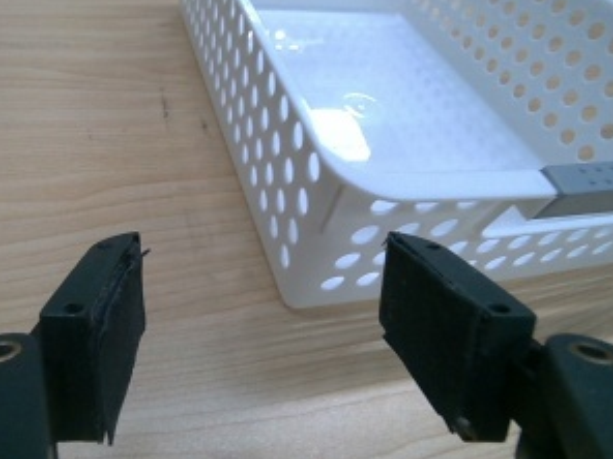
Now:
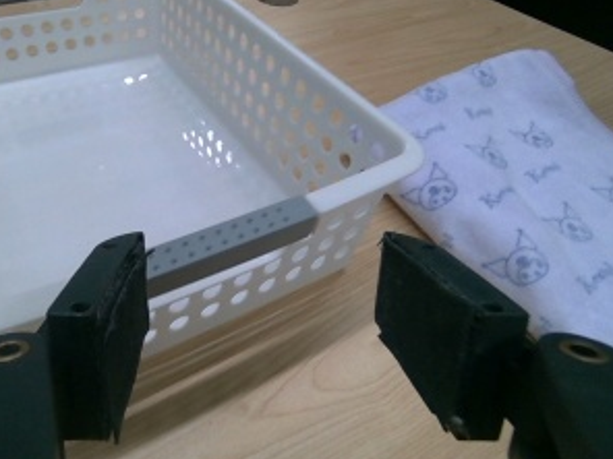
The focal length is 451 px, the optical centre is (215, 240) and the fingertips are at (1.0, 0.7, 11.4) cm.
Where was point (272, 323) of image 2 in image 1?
[554, 293]
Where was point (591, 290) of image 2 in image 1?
out of view
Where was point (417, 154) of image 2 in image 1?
out of view
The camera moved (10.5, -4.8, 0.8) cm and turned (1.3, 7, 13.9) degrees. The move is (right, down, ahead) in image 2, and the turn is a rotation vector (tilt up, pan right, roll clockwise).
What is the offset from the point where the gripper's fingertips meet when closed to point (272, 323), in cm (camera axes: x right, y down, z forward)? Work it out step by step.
Match in image 1: (554, 293)
Lens distortion: small
Without the rotation = (554, 293) rotated by (-1.3, -7, -13.9) degrees = (479, 228)
Disparity in x = 479 - 272 = 207 px
Pixels from centre = 479 - 215 = 264 px
Depth = (focal length * move right - pixels from centre * move ahead) / disparity = (451 * 10.5 - 264 * 0.8) / 207 = (4735.5 - 211.2) / 207 = 4524.3 / 207 = 21.9 cm
Right of the camera = (x - centre x) * depth / focal length = (272 - 215) * 21.9 / 451 = 2.8 cm
Down from the camera = (y - centre y) * depth / focal length = (323 - 240) * 21.9 / 451 = 4.0 cm
From the fingertips = (right, down, depth) - fingertips = (2.8, 4.0, 21.9) - (1.0, 0.7, 11.4) = (1.8, 3.3, 10.5) cm
Would closing now pinch that exact spot? no
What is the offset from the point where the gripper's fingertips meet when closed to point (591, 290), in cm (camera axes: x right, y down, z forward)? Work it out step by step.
Match in image 1: out of view, so can't triangulate
Depth by eye: about 21.6 cm
Right of the camera: about 18.2 cm
Down from the camera: about 2.4 cm
From the fingertips = (right, down, depth) - fingertips = (18.2, 2.4, 21.6) - (1.0, 0.7, 11.4) = (17.2, 1.7, 10.2) cm
Would closing now pinch that exact spot? no
